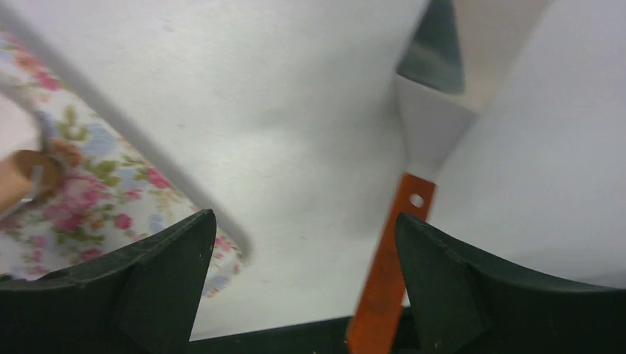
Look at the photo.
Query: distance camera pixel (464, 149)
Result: 23.8 centimetres
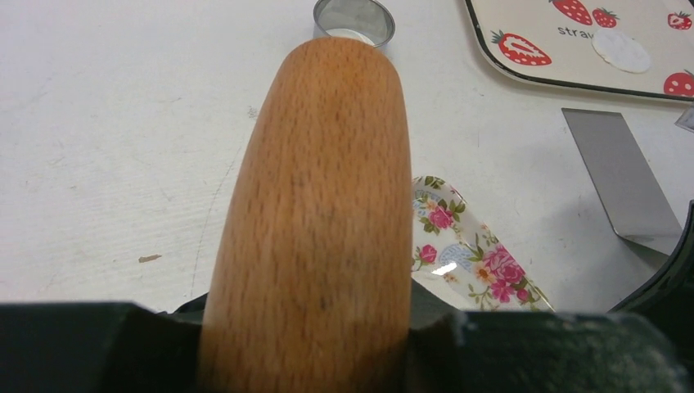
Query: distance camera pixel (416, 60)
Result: 33.9 centimetres
